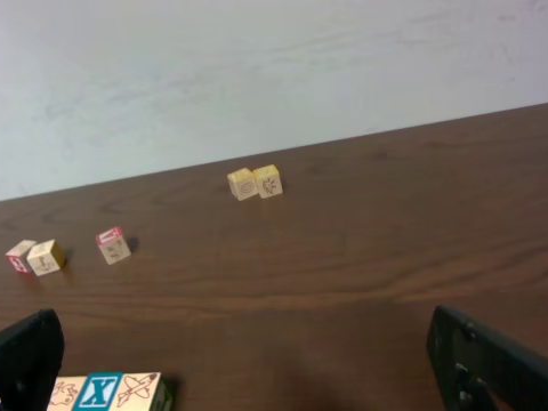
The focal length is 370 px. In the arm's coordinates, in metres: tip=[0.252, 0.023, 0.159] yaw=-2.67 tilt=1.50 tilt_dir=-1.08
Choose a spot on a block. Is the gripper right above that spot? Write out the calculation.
Block: pixel (242, 182)
Where the gripper would land: below the image
Error right in the image ≈ -0.031 m
Error up in the image ≈ 0.372 m
Image right, in the arm's axes = (cos(yaw), sin(yaw)) = (cos(-2.67), sin(-2.67)) = (-0.891, -0.454)
Image up, in the arm's axes = (-sin(yaw), cos(yaw)) = (0.454, -0.891)
Move = error right × image right + error up × image up = -0.031 × (-0.891, -0.454) + 0.372 × (0.454, -0.891) = (0.197, -0.317) m
New position = tip + move = (0.252, 0.023) + (0.197, -0.317) = (0.449, -0.294) m
Length of the move = √(0.197² + (-0.317)²) = 0.373 m
Lined up (within 0.02 m)? 0.373 ≥ 0.02, so no
